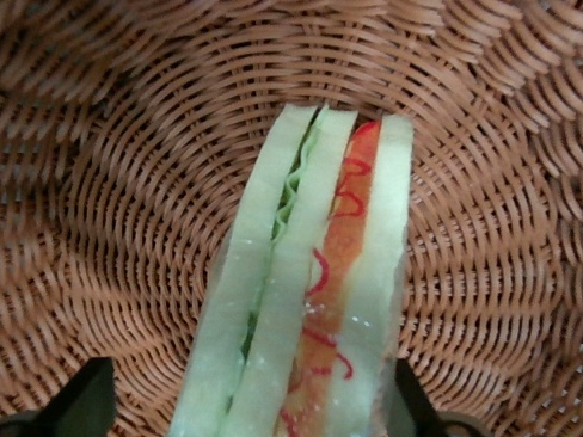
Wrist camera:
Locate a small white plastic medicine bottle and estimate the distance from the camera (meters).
not in the image
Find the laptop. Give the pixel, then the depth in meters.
not in frame
Give the depth of the basket weave near column 117, row 164 relative to the camera. In meters, please.
~0.192 m
Estimate the distance that separates the surface at column 453, row 221 and the surface at column 255, row 32. In meters, please.
~0.106 m
Does the surface at column 508, row 303 sit beyond the 0.5 m mark from the camera?
no
Locate a sandwich and estimate the distance from the camera (meters).
column 296, row 340, 0.123 m
